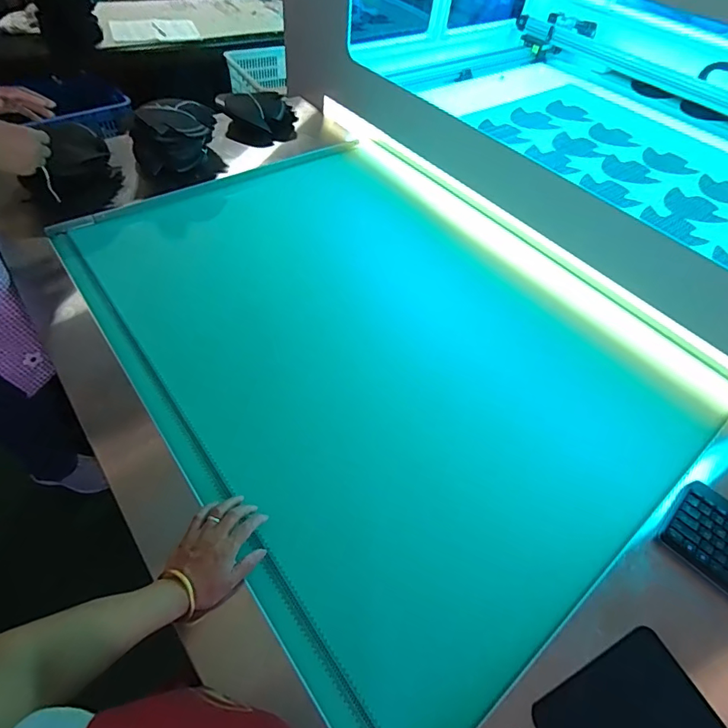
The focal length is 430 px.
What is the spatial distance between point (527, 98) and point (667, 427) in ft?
5.346

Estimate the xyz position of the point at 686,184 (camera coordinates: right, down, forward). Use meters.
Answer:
(1.088, -0.608, 1.461)

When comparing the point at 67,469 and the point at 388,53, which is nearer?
the point at 67,469

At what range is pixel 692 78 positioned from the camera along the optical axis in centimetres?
191.8

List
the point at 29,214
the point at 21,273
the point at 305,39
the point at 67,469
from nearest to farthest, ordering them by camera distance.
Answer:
the point at 21,273, the point at 29,214, the point at 67,469, the point at 305,39

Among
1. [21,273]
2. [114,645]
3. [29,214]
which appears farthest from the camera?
[29,214]

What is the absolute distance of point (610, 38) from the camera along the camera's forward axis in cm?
205.3

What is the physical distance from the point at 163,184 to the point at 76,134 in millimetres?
366

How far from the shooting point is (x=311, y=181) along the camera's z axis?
126.9 centimetres

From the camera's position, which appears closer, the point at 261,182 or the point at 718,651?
the point at 718,651

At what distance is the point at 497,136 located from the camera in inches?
61.59

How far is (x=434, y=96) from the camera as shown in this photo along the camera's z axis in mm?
1763

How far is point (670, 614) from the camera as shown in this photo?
62.8 centimetres

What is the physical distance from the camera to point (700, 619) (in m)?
0.624

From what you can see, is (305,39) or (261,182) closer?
(261,182)

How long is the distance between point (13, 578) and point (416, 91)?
84.35 inches

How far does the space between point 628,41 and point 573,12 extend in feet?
1.025

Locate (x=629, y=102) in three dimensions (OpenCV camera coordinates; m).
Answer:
(1.194, -1.176, 1.943)

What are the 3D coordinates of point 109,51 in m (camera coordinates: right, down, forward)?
(-1.198, -1.475, 2.041)

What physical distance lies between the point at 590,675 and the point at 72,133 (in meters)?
1.734

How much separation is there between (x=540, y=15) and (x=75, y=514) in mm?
2918

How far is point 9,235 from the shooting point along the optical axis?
3.697 ft

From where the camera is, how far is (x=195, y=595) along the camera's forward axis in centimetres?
53.8
